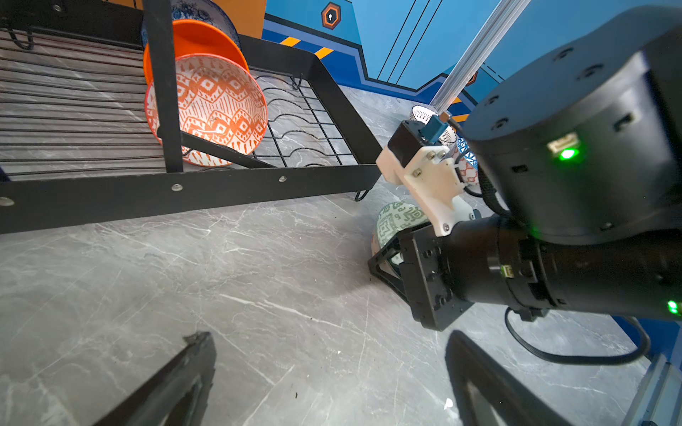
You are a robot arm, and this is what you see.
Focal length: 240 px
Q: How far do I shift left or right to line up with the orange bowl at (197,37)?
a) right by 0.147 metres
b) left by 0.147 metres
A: b)
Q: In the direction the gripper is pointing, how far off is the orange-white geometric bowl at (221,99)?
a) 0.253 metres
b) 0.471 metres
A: a)
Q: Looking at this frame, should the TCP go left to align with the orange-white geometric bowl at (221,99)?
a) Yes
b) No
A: a)
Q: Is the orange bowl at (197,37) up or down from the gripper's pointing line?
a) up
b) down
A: a)
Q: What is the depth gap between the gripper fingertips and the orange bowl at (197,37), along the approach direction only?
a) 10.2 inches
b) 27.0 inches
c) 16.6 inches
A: a)
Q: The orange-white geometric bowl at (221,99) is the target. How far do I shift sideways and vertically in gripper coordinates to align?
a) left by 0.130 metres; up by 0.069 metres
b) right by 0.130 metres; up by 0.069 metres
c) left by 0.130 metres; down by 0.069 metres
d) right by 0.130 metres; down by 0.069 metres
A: a)
